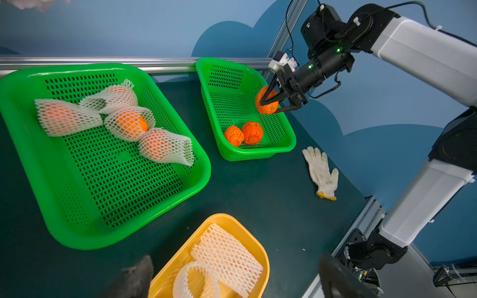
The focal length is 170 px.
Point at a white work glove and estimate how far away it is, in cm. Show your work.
Location: (321, 171)
Opposite edges: (315, 147), (334, 200)
Size in the image = √((334 - 315)² + (200 - 147)²) = 56 px
Actual size ≈ 19.7 cm
Distance from the camera = focal length × actual size / size in the image = 170 × 19.7 / 56 = 59.8 cm
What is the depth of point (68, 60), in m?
0.389
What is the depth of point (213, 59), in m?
0.551
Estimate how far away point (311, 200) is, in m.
0.539
